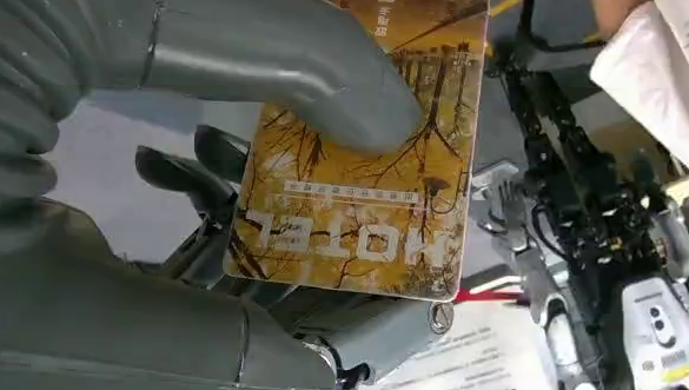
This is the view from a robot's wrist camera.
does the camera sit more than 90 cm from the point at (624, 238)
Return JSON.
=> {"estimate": true}
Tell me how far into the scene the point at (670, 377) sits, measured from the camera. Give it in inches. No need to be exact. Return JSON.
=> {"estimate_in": 58}
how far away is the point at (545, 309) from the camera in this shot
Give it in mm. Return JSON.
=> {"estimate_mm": 1675}
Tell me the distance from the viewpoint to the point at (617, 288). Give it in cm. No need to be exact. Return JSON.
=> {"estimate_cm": 163}
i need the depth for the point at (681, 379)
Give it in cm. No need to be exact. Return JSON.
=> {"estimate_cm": 148}
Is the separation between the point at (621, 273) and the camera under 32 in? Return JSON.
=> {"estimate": false}
